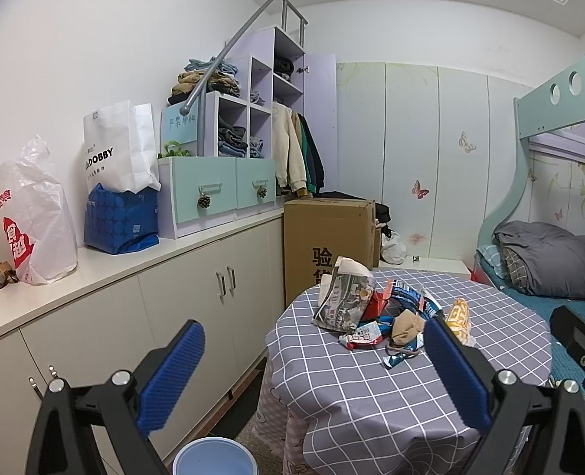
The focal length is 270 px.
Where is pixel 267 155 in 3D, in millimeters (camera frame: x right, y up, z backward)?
(-146, 472, -1481)

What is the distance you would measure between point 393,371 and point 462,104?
1927mm

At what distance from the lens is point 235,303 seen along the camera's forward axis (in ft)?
3.586

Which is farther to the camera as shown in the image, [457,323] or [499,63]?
[499,63]

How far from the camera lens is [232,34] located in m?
1.425

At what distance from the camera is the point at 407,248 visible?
1.848 meters

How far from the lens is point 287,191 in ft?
5.389

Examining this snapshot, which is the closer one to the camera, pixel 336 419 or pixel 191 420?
pixel 336 419

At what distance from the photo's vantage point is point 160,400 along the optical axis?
6.9cm

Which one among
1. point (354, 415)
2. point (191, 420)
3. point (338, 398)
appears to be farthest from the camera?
point (191, 420)

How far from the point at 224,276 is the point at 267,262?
0.356 m

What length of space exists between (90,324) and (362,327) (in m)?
0.620

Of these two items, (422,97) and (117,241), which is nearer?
(117,241)

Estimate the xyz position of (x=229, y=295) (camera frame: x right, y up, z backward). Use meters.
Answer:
(-0.258, -0.233, -1.048)

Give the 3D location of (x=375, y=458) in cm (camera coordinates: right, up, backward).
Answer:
(10.0, -28.2, -24.1)

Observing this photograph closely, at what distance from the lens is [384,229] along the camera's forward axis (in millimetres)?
1745

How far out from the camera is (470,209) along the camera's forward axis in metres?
1.601

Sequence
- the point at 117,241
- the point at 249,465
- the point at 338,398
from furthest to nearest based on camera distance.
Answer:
1. the point at 117,241
2. the point at 249,465
3. the point at 338,398

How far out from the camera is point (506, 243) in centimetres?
125.9

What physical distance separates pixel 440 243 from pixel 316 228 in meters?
1.044

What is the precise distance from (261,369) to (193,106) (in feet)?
4.378

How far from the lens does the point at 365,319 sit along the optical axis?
0.446 m

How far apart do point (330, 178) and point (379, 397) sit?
1742 mm
